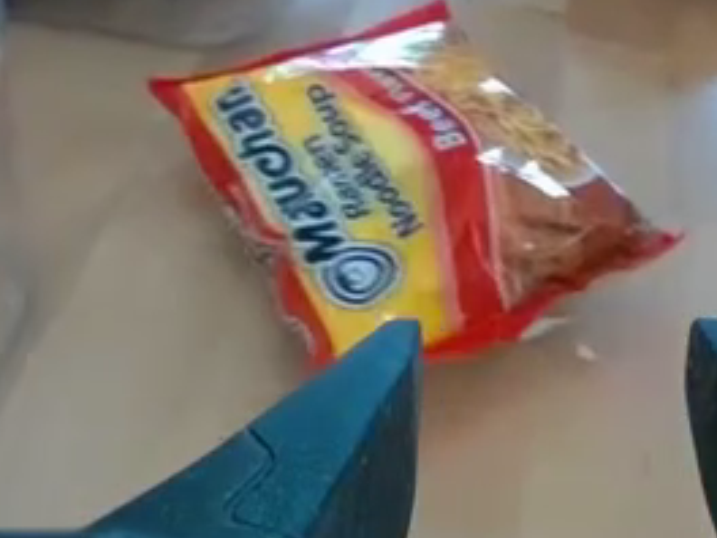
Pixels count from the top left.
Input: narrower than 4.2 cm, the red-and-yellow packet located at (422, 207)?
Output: Nope.
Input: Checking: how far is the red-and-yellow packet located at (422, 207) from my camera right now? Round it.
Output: Around 26 cm.
